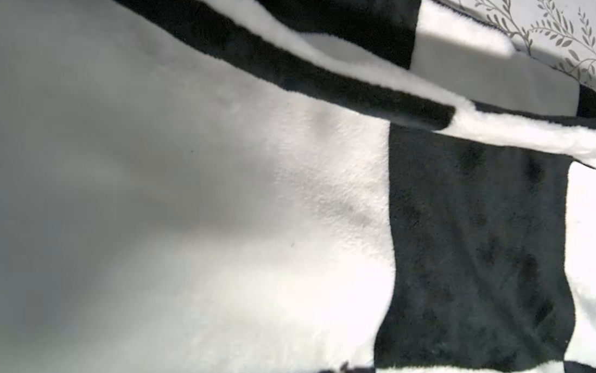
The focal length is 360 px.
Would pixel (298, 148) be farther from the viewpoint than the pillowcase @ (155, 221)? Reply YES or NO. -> YES
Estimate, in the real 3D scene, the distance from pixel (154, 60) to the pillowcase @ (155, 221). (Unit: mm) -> Looks like 52 mm.
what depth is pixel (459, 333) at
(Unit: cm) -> Approximately 17.4 cm.
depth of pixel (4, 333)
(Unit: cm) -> Somewhere near 11.5 cm.
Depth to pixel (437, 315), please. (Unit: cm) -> About 16.8 cm from the camera.
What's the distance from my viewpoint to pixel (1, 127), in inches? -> Roughly 4.6 in from the viewpoint.
